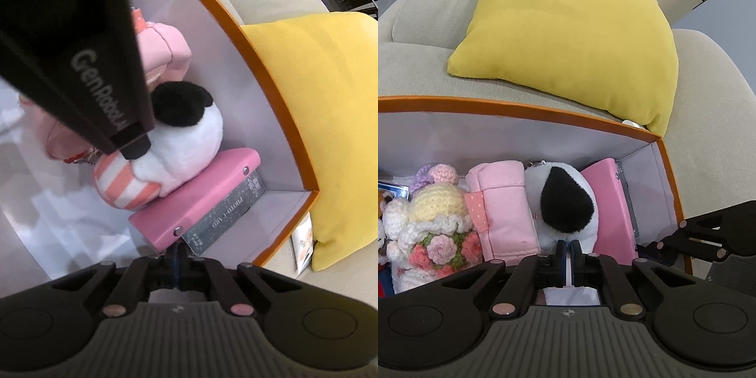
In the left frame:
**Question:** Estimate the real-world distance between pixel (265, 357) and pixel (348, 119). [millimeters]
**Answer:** Around 305 millimeters

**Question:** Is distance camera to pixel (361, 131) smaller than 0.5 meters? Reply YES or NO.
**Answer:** YES

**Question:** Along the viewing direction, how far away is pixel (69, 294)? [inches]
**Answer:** Around 2.3 inches

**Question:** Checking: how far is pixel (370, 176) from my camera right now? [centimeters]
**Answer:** Around 23.4 centimeters

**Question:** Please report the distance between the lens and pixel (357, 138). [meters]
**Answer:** Around 0.229 meters

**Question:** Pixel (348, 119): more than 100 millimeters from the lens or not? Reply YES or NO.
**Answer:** YES

